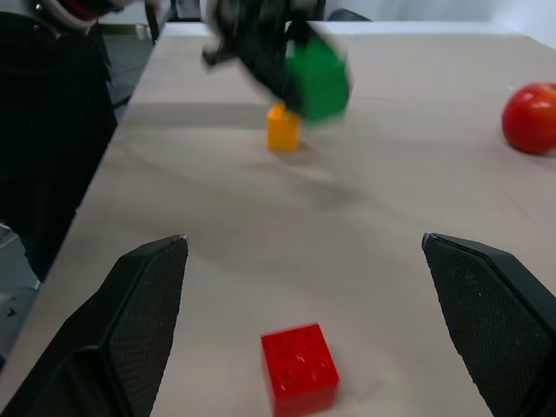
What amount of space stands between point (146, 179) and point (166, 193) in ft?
0.10

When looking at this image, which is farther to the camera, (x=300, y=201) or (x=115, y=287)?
(x=300, y=201)

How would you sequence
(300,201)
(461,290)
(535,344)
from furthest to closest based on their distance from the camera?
1. (300,201)
2. (461,290)
3. (535,344)

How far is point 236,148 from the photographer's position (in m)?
0.35

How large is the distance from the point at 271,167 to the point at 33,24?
0.25 metres

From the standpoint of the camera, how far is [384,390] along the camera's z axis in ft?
0.59

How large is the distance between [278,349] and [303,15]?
0.23 metres

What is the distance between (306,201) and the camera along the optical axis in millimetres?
296

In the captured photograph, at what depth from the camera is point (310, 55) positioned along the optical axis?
240 mm

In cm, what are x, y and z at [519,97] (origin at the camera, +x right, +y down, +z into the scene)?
(26.1, -11.7, 35.9)

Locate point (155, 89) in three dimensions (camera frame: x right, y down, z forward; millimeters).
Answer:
(-166, -166, 480)

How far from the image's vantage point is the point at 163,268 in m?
0.08

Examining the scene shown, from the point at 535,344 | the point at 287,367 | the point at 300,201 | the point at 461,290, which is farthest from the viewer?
the point at 300,201

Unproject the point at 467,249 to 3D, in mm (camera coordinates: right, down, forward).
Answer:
(46, 10, 81)

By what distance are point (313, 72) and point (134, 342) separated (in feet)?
0.69

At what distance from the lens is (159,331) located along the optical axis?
0.08 metres

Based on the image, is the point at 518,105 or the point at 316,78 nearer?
the point at 316,78

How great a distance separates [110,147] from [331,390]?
12.65 inches

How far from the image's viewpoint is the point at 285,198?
298mm

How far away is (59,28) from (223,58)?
0.549 feet

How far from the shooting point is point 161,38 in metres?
0.65

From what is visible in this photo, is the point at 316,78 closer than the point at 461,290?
No

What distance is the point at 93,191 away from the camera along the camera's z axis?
0.992ft
